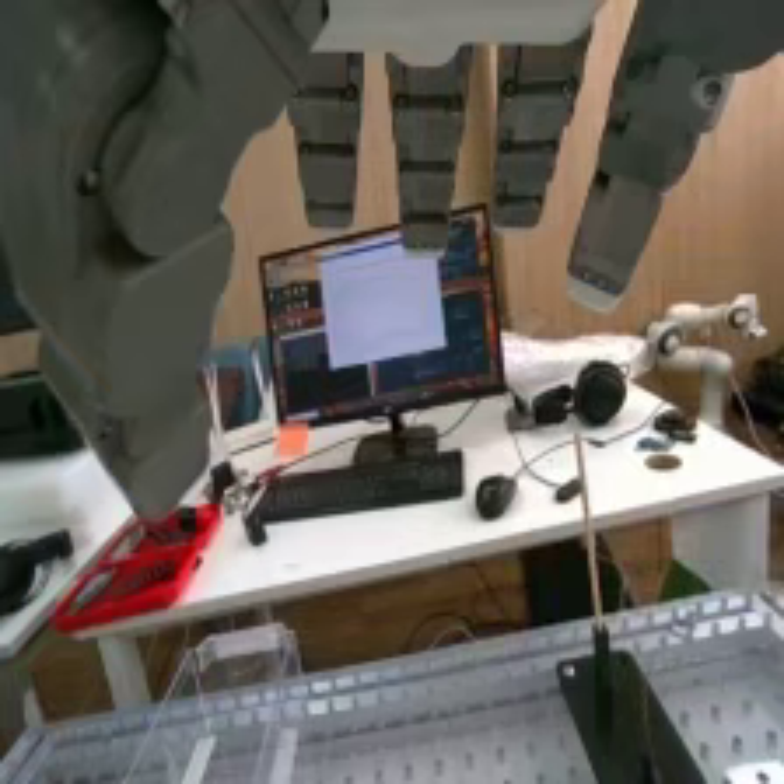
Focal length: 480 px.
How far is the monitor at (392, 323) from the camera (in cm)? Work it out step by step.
True size ≈ 52.2 cm
Opposite edges: (271, 341), (496, 309)
Size in pixels = sqrt((496 - 271)^2 + (341 - 309)^2) = 227 px
Distance from the camera = focal length * true size / size in pixels = 480 * 52.2 / 227 = 110.4 cm
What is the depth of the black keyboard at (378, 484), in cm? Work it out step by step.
True size ≈ 42.6 cm
Opposite edges: (248, 515), (459, 465)
Size in pixels = sqrt((459 - 248)^2 + (515 - 465)^2) = 217 px
Distance from the camera = focal length * true size / size in pixels = 480 * 42.6 / 217 = 94.2 cm
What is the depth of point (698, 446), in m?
0.881
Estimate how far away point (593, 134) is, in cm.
245.4
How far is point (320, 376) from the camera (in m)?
1.121
